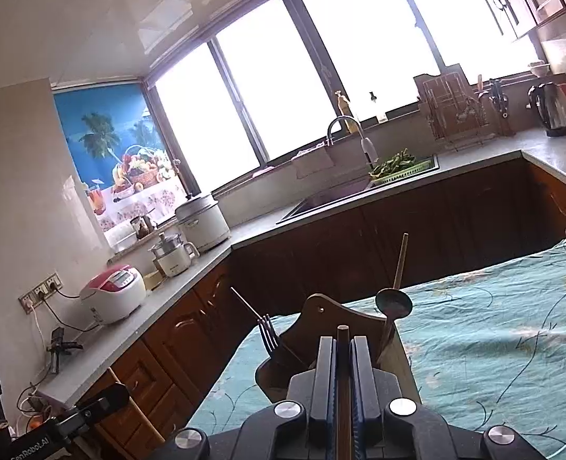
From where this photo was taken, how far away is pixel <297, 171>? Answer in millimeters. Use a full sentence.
From where the picture was taken, pixel <297, 171> is about 1994 millimeters away.

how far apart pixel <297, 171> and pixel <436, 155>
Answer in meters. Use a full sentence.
A straight line from pixel <297, 171> to pixel <436, 155> would be 0.887 meters long.

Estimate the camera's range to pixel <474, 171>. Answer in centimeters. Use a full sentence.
From the viewpoint of this photo, pixel <474, 171> is 101.1 centimeters away.

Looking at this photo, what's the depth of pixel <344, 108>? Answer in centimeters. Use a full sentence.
The distance between the lens and pixel <344, 108> is 183.0 centimeters.

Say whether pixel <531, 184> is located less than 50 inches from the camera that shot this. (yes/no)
Yes.

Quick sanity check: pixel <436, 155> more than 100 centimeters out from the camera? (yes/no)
Yes.

